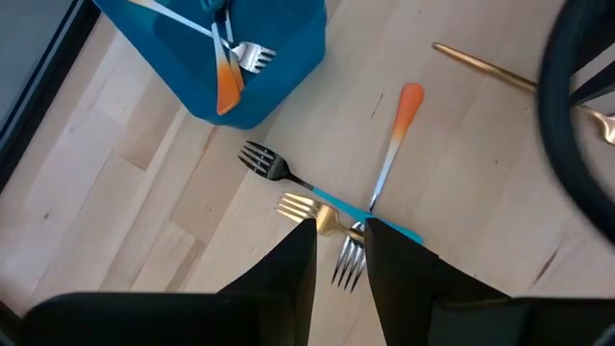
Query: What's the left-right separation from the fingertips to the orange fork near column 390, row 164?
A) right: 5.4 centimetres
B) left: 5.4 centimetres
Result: A)
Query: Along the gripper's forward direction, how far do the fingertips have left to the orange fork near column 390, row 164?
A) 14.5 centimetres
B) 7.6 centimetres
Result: A)
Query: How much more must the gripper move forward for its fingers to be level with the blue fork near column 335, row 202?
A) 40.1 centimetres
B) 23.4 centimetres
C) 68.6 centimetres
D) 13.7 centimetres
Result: D)
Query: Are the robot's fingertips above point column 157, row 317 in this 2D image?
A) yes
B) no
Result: A)
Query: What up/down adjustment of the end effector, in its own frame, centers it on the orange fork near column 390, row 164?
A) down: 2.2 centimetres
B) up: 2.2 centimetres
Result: A)
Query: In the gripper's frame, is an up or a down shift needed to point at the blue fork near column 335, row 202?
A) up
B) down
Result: B)
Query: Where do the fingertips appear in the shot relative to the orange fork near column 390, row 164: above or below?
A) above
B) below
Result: B)
